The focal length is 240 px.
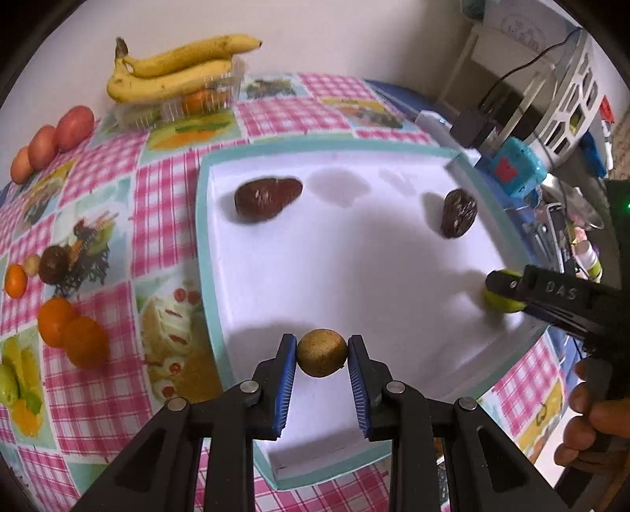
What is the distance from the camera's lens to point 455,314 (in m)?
0.17

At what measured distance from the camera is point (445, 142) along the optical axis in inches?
11.30

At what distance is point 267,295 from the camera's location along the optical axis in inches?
6.07

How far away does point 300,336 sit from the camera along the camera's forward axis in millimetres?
147

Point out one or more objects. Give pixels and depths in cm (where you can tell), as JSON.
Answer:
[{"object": "dark fruit", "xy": [53, 265]}, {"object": "white tray", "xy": [205, 252], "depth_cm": 13.3}, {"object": "small round brown fruit", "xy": [322, 357], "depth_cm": 11.2}]

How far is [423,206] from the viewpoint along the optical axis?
0.22 metres

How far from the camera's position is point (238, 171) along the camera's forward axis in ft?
0.61

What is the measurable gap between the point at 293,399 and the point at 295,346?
42 millimetres

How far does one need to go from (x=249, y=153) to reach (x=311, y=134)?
0.297 feet

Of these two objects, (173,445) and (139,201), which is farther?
(139,201)

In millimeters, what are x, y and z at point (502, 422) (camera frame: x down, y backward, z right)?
(130, -140, 165)

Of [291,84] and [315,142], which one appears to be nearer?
[315,142]

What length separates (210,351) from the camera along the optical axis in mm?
137

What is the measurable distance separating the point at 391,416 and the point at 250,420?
4.6 cm

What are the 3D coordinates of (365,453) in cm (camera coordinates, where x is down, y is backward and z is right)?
(9.9, -10.7, 2.7)

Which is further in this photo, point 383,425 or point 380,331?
point 380,331

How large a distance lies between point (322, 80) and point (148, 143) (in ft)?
1.03

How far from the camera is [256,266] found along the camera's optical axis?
0.527ft
